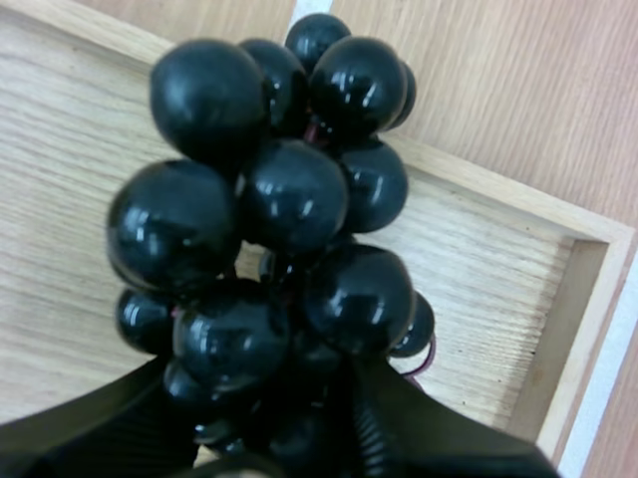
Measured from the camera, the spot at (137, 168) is 0.125 m away.
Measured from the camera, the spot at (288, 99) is 0.097 m away.
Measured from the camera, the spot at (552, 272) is 0.147 m away.
